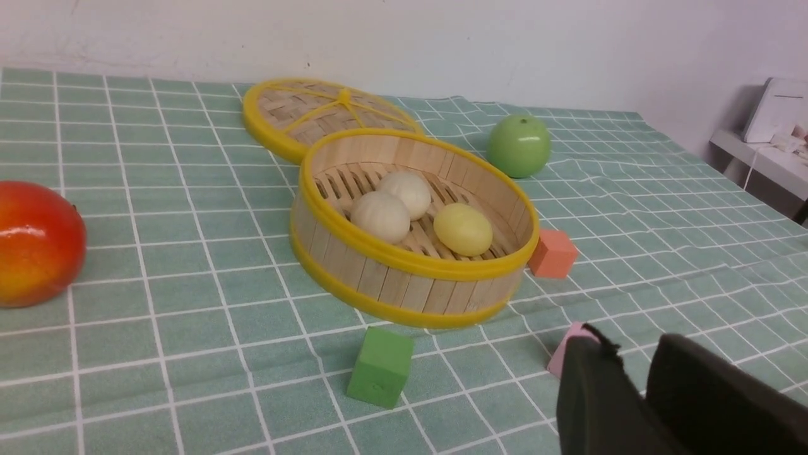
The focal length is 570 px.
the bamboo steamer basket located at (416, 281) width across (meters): 0.194
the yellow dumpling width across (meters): 0.056
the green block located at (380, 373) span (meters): 0.048
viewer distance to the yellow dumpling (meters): 0.490
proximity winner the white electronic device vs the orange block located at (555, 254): orange block
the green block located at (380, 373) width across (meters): 0.034
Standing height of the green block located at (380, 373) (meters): 0.033
